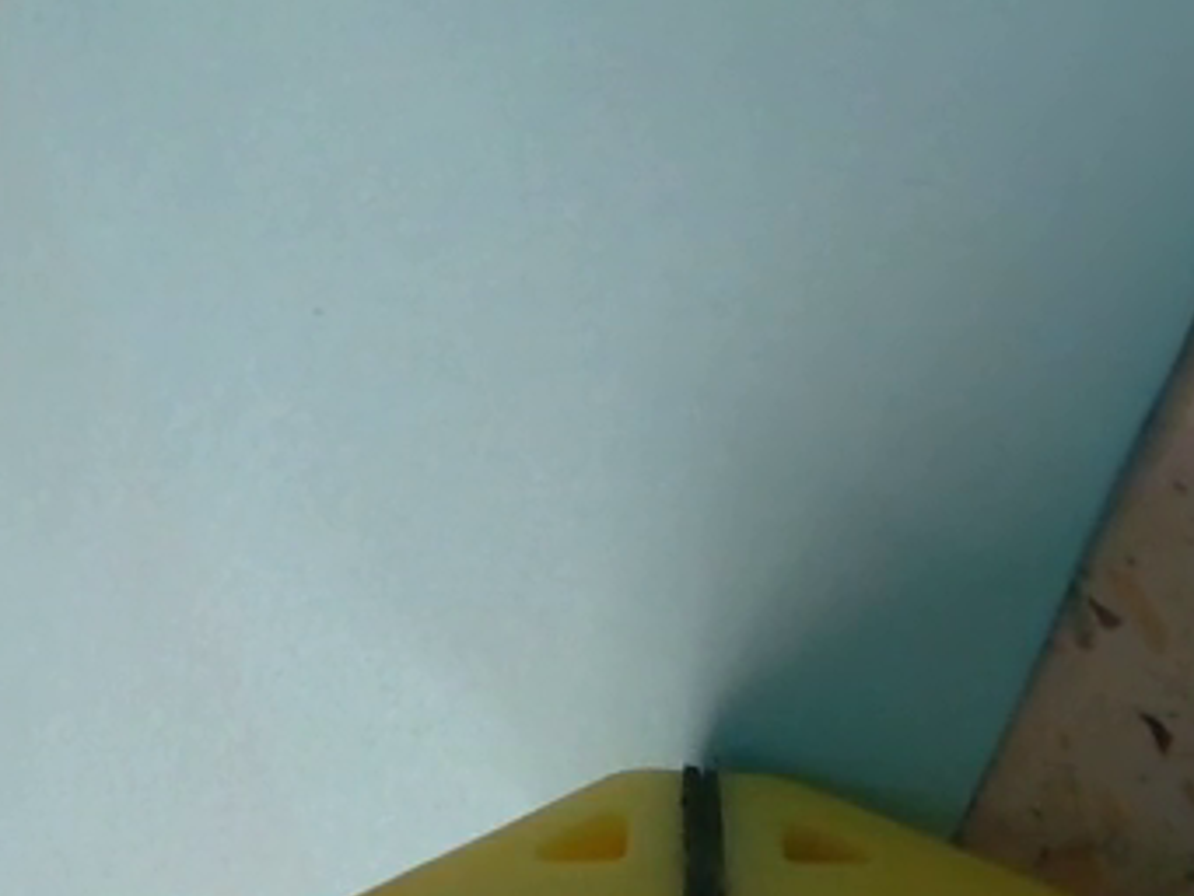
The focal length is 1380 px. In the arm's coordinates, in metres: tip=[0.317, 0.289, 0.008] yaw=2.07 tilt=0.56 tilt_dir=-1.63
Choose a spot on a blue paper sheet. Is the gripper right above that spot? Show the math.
Blue paper sheet: at (663, 1)
Where the gripper would land: (725, 838)
Offset right in the image ≈ -0.002 m
Offset up in the image ≈ 0.056 m
Image right, in the arm's axes = (cos(yaw), sin(yaw)) = (cos(2.07), sin(2.07)) = (-0.479, 0.878)
Image up, in the arm's axes = (-sin(yaw), cos(yaw)) = (-0.878, -0.479)
Move = offset right × image right + offset up × image up = -0.002 × (-0.479, 0.878) + 0.056 × (-0.878, -0.479) = (-0.048, -0.029) m
New position = tip + move = (0.317, 0.289) + (-0.048, -0.029) = (0.269, 0.260) m
Distance to move = √((-0.048)² + (-0.029)²) = 0.056 m
Lined up (within 0.02 m)? 0.056 ≥ 0.02, so no
